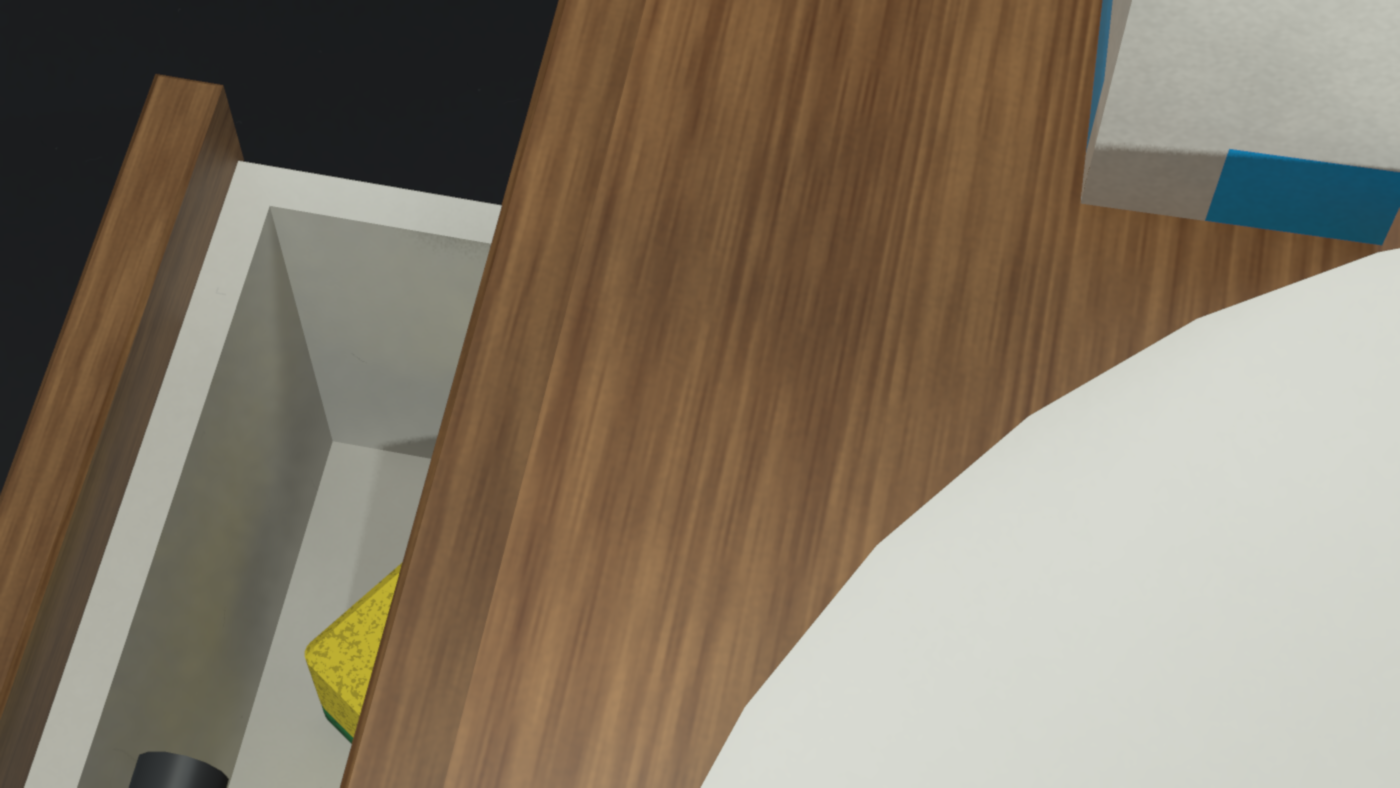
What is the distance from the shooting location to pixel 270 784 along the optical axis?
48.3 cm

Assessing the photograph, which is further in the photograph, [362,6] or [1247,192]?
[362,6]

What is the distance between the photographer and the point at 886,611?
0.692 ft

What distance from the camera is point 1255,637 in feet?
0.704

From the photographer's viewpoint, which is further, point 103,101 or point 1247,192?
point 103,101

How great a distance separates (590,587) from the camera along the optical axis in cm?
22.8

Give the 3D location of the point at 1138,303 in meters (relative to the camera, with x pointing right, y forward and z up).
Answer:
(0.042, 0.243, 0.009)

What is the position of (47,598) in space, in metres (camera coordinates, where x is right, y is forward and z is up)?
(-0.100, 0.384, -0.031)

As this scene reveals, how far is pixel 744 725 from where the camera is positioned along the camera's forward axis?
8.11 inches

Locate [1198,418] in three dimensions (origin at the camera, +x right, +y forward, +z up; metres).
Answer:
(0.044, 0.221, -0.002)

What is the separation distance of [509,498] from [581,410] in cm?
1.6

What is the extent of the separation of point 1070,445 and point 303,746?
11.67 inches

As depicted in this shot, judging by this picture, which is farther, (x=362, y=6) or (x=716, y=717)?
(x=362, y=6)

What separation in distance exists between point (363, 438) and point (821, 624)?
31.5 centimetres

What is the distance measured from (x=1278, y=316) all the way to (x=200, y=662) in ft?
0.882

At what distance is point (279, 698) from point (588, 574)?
27.6 centimetres

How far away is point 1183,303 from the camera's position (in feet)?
0.797

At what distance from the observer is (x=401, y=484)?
51.4 centimetres

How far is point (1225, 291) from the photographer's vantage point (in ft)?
0.799

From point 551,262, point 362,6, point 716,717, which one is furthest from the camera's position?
point 362,6

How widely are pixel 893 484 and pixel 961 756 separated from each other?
34 mm

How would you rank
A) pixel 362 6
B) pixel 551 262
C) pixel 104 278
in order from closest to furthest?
pixel 551 262 < pixel 104 278 < pixel 362 6

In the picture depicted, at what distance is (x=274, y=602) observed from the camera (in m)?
0.493
